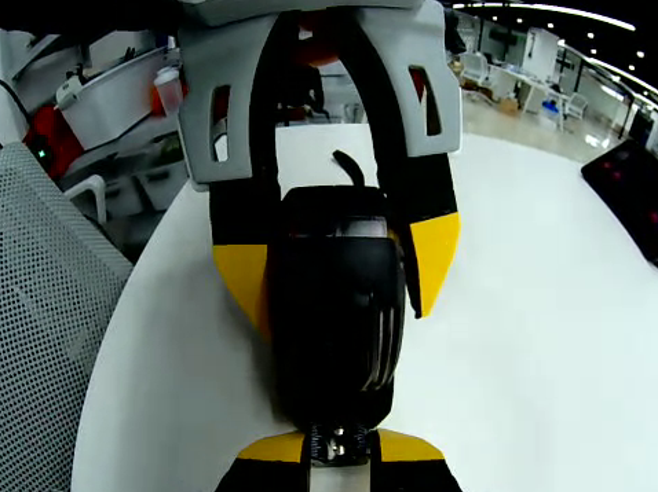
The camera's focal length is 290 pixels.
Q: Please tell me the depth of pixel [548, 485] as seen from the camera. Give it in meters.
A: I'd say 0.077 meters.
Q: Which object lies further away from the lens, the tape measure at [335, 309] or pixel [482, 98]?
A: Pixel [482, 98], it's more distant.
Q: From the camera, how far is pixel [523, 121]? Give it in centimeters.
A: I'd estimate 290.0 centimeters.
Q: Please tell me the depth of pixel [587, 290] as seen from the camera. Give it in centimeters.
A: About 16.7 centimeters.
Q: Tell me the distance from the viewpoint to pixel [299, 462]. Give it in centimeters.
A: Approximately 6.7 centimeters.
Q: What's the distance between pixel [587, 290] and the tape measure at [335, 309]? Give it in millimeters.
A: Around 226 millimeters, point to point.
